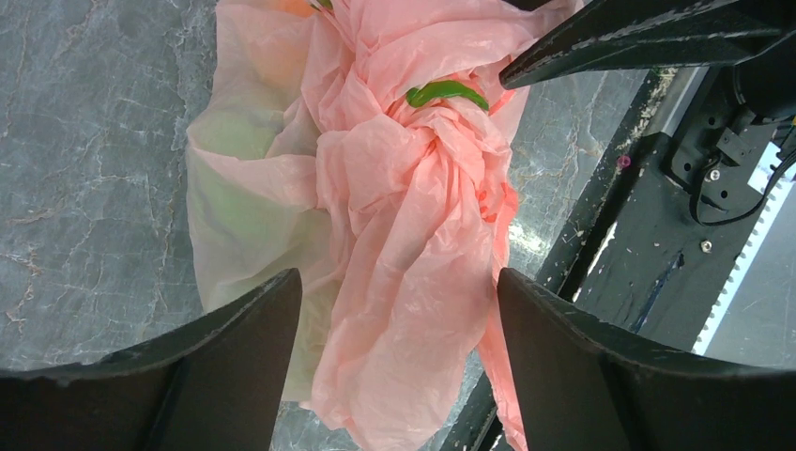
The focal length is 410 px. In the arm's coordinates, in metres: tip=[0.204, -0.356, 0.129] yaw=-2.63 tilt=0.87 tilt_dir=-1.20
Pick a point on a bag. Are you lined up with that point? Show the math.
Bag: pixel (349, 188)
Where the gripper would land if lowered vertically: (399, 277)
Gap right in the image ~ -0.019 m
Gap up in the image ~ 0.032 m
Image right, in the arm's axes = (cos(yaw), sin(yaw)) = (cos(-2.63), sin(-2.63)) = (-0.872, -0.490)
Image up, in the arm's axes = (-sin(yaw), cos(yaw)) = (0.490, -0.872)
Move = gap right * image right + gap up * image up = -0.019 * (-0.872, -0.490) + 0.032 * (0.490, -0.872) = (0.032, -0.019) m
New position = tip + move = (0.204, -0.356) + (0.032, -0.019) = (0.236, -0.375) m
Length of the move = sqrt(0.032**2 + (-0.019)**2) = 0.037 m
Lined up (within 0.02 m)? 0.037 >= 0.02, so no
